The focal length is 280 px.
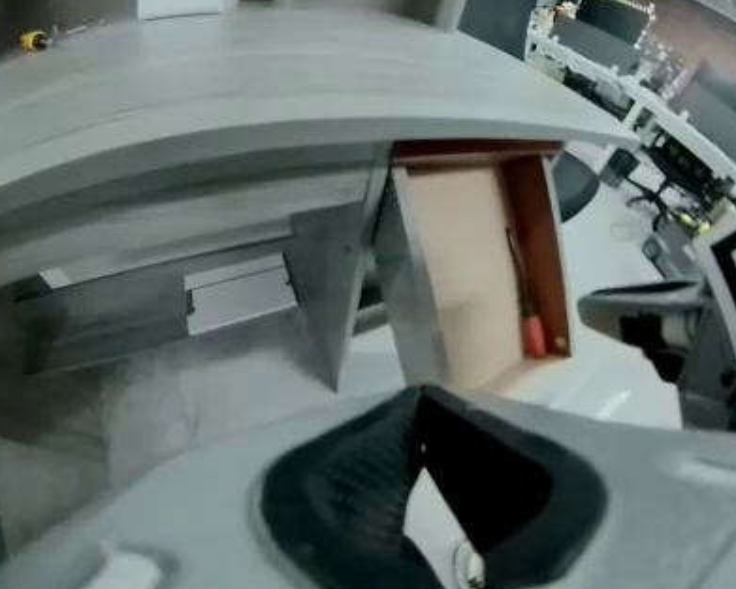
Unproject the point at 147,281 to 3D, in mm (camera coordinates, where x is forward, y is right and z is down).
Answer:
(474, -410, -12)

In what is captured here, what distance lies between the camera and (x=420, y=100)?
111 mm

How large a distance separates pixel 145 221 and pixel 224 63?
9.2cm

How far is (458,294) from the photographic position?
282 mm

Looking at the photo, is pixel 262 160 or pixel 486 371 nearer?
pixel 262 160

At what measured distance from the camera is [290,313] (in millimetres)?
808

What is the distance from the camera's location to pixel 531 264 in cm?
30.0

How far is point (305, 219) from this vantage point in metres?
0.432

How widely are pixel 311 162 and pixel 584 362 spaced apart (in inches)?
42.74

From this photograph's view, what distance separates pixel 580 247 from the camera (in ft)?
3.783

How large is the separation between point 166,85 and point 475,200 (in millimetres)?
282

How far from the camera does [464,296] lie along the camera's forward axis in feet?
0.933

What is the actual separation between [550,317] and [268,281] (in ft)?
1.537

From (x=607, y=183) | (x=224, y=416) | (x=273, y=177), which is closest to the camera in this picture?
(x=273, y=177)

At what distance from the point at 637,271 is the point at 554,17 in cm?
215.5

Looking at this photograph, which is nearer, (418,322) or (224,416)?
(418,322)

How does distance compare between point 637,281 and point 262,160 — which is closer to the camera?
point 262,160

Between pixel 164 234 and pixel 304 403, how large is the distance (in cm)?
62.4

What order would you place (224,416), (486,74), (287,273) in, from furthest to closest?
(224,416), (287,273), (486,74)

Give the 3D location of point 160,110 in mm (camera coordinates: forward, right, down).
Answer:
(79, -77, -62)

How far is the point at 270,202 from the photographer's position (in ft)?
0.539

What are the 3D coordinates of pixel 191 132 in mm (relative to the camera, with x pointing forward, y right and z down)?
(74, -57, -48)

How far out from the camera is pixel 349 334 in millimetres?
401
